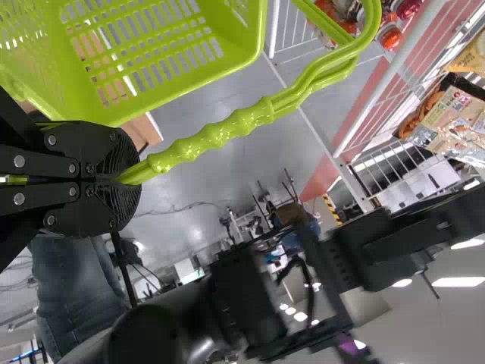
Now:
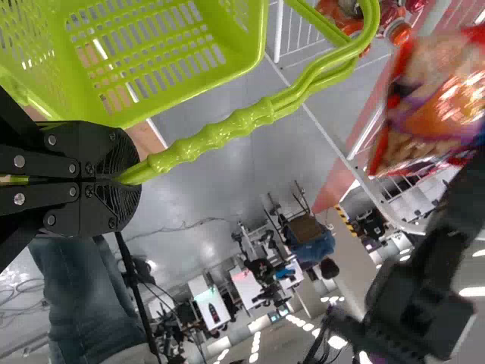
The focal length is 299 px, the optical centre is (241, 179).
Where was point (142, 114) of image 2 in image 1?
[139, 108]
